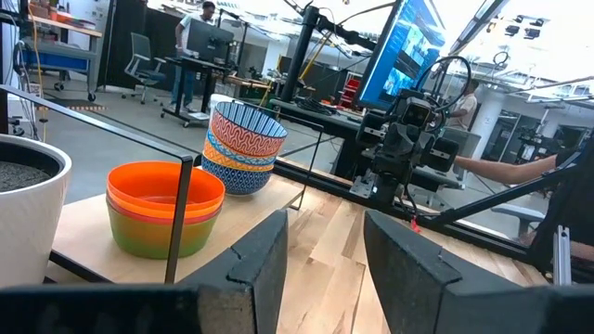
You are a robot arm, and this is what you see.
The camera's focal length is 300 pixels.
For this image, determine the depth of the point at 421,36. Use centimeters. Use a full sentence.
Relative to the camera, the point at 421,36 sits at a depth of 117.5 centimeters.
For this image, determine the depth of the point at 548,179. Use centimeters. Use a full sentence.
Relative to the camera, the point at 548,179 sits at a depth of 63.7 centimeters.
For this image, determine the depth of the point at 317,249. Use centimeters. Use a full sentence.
Relative to the camera, the point at 317,249 sits at a depth of 49.9 centimeters.
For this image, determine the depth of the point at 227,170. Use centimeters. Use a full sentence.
Relative to the camera, the point at 227,170 sits at a depth of 45.3 centimeters.
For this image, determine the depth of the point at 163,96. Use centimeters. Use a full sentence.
Relative to the camera, the point at 163,96 sits at a depth of 565.5 centimeters.
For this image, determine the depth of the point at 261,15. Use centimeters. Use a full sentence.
Relative to the camera, the point at 261,15 sits at a depth of 489.2 centimeters.
